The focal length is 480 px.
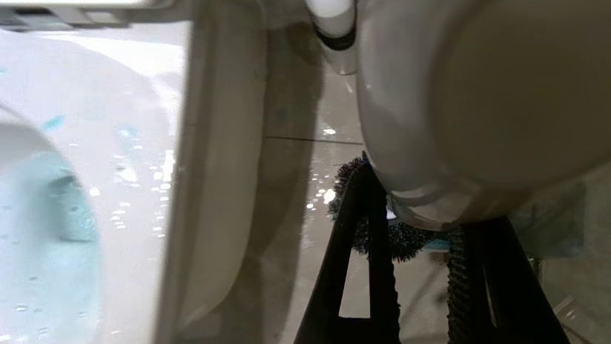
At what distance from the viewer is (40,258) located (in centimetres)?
58.8

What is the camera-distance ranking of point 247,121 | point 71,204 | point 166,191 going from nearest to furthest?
point 166,191 → point 71,204 → point 247,121

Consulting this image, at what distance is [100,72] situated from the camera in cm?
39.4

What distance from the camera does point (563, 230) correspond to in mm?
705

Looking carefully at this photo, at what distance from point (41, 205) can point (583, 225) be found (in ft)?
2.459

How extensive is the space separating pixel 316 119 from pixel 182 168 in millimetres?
433

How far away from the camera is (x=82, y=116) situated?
1.299 ft

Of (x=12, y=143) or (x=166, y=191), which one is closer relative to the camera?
(x=166, y=191)

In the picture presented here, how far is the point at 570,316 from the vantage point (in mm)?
684

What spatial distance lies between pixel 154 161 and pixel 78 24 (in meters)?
0.113

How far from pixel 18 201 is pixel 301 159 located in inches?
15.29

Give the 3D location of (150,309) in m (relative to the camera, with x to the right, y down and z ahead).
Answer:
(-0.120, 0.108, 0.388)

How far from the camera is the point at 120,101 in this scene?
392 mm

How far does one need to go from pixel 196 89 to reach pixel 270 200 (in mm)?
420

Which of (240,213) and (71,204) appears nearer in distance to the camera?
(71,204)

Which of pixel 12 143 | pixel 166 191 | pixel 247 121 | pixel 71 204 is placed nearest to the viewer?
pixel 166 191

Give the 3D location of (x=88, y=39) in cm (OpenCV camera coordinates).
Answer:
(-16.3, -10.0, 39.4)

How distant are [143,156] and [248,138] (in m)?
0.363

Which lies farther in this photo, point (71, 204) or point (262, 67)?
point (262, 67)

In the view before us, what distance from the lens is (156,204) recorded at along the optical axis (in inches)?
15.32

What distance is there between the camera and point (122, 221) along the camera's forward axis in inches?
15.46

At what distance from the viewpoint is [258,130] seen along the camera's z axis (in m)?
0.799

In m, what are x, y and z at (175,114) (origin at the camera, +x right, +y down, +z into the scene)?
(-0.098, -0.044, 0.388)
